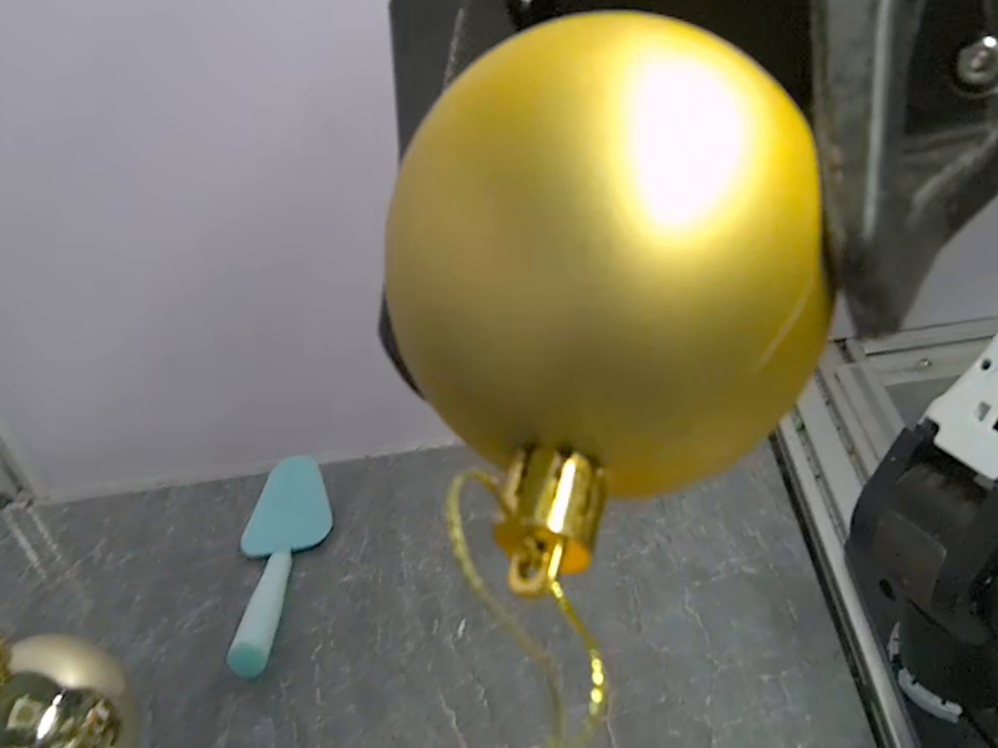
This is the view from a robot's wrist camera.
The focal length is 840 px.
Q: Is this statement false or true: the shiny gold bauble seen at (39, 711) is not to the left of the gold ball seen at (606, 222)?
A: False.
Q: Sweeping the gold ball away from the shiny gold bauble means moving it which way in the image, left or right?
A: Right.
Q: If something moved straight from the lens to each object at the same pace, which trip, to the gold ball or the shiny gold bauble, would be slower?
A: The shiny gold bauble.
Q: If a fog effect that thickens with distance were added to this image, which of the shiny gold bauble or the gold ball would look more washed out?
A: The shiny gold bauble.
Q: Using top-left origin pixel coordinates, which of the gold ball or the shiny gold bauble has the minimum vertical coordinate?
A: The gold ball.
